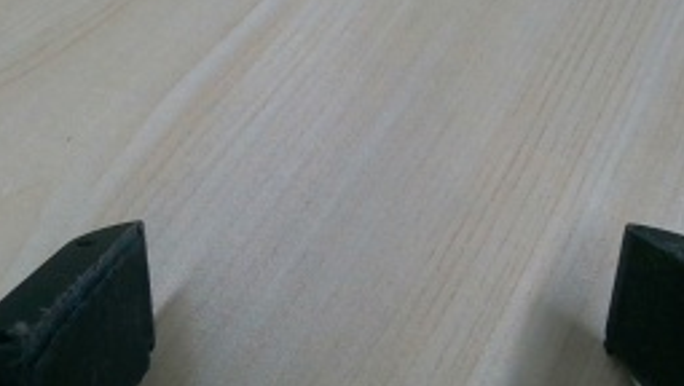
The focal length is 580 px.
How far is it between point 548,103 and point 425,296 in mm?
55

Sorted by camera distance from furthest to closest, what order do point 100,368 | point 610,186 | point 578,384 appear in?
point 610,186
point 578,384
point 100,368

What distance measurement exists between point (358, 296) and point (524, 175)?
4.4cm

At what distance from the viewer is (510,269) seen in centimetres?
11.0

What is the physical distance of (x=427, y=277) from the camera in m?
0.109

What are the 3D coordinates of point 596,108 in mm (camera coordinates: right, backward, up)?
(56, -131, 19)

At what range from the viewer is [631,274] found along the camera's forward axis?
0.085 m

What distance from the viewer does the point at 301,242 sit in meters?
0.112

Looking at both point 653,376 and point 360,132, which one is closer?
point 653,376

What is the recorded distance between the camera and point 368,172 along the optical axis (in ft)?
0.395

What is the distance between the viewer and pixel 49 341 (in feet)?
0.202

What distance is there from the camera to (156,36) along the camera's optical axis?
138 mm

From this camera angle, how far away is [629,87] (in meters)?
0.134

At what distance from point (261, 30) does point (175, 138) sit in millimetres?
35

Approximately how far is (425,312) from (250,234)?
3.6 cm

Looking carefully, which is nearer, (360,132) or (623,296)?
(623,296)

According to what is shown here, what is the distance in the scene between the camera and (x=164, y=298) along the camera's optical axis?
4.15 inches

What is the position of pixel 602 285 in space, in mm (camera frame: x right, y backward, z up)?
(49, -109, -17)

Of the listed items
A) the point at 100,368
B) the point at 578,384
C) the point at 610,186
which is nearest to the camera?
the point at 100,368

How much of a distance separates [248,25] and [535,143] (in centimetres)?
7.2

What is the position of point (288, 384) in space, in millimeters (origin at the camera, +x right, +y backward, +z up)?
(-9, -98, -33)

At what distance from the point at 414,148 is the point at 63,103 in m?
0.077

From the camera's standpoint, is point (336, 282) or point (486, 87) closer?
point (336, 282)
